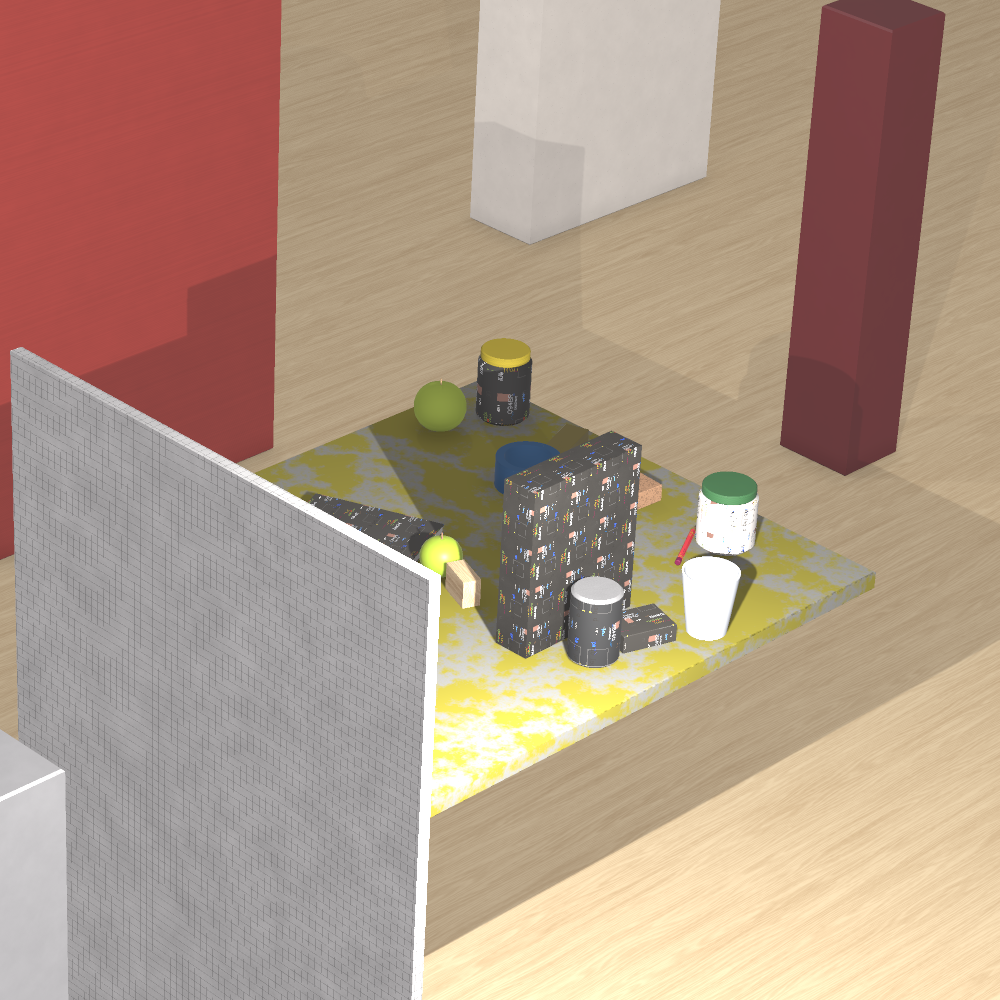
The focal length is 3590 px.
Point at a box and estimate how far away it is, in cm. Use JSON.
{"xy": [565, 537], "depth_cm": 499.3}
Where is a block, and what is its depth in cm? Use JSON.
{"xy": [463, 584], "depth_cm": 512.6}
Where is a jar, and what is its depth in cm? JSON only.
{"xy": [727, 513], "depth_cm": 527.5}
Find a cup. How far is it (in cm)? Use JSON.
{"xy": [709, 596], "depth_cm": 505.3}
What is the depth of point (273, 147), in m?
6.84
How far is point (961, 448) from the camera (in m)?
7.31
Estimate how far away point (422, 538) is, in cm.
528.9
